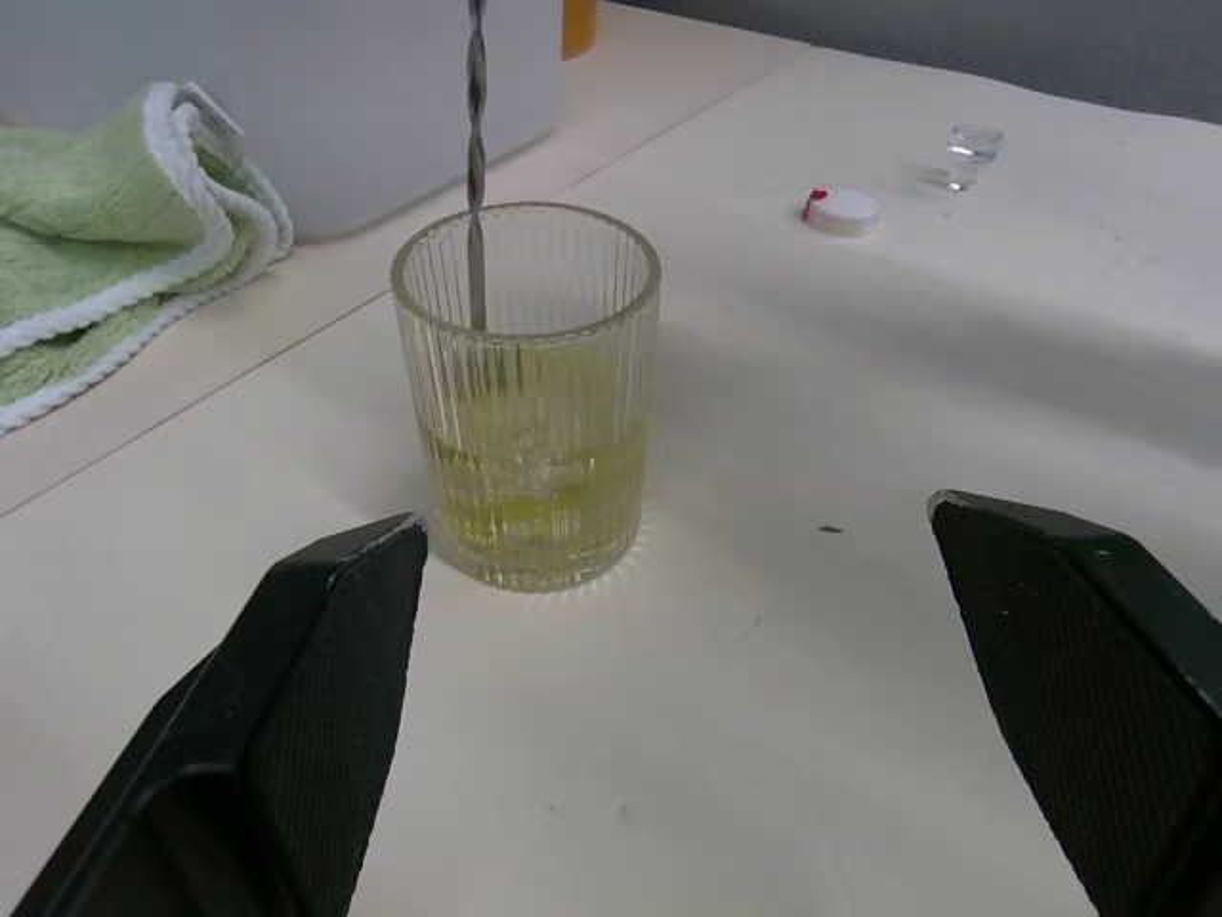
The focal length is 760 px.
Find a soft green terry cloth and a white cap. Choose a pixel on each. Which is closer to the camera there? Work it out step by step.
Soft green terry cloth: at (138, 218), depth ~ 28.9 cm
White cap: at (842, 211), depth ~ 39.1 cm
Depths: 28.9 < 39.1
Closer: soft green terry cloth
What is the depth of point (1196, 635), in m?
0.062
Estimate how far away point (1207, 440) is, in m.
0.279
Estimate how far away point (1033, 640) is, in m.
0.078
